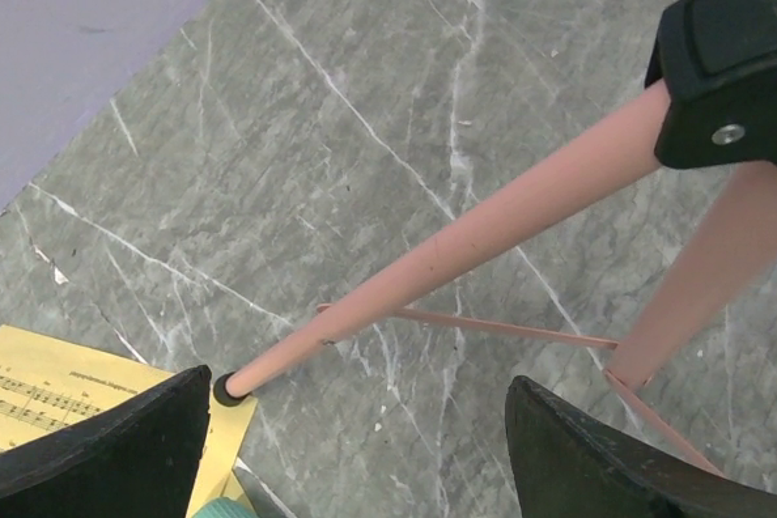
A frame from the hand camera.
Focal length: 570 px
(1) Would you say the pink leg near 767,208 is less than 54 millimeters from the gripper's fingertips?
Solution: No
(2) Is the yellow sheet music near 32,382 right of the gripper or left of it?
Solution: Left
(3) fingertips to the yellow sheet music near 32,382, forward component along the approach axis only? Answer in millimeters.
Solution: Approximately 116 millimeters
